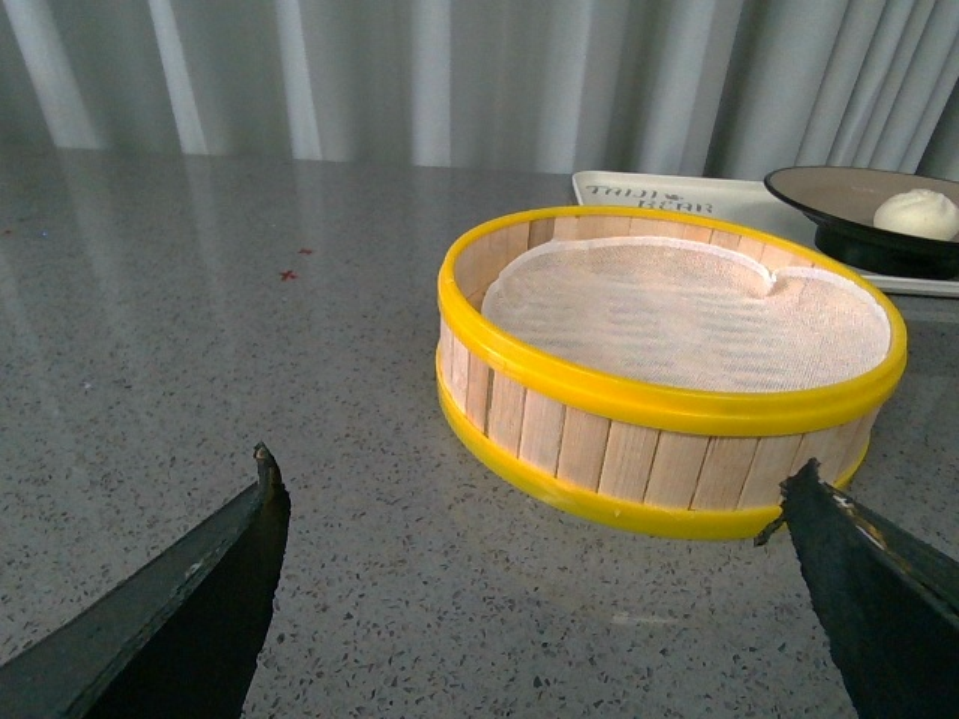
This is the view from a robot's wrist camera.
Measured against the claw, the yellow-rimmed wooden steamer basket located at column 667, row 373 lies right.
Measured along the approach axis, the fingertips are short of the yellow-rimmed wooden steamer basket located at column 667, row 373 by 17.1 cm.
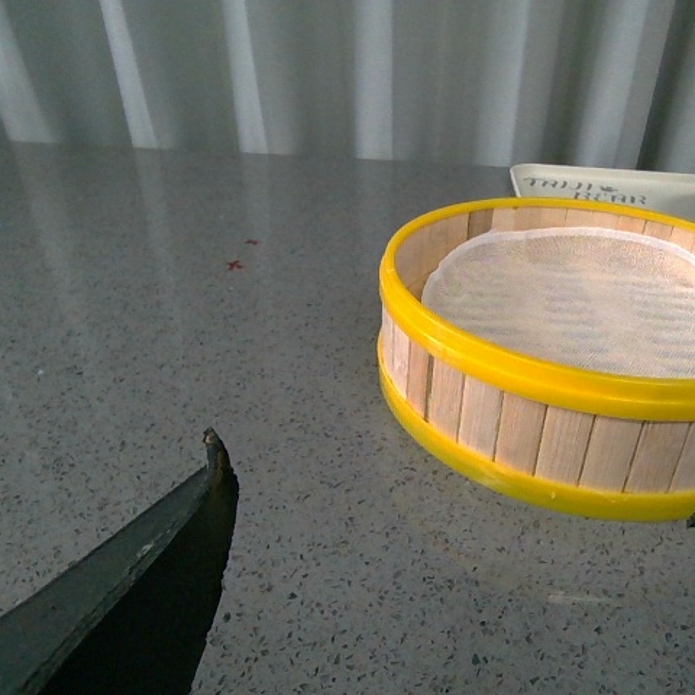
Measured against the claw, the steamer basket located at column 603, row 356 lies right.
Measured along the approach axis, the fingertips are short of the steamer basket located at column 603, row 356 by 17.4 cm.
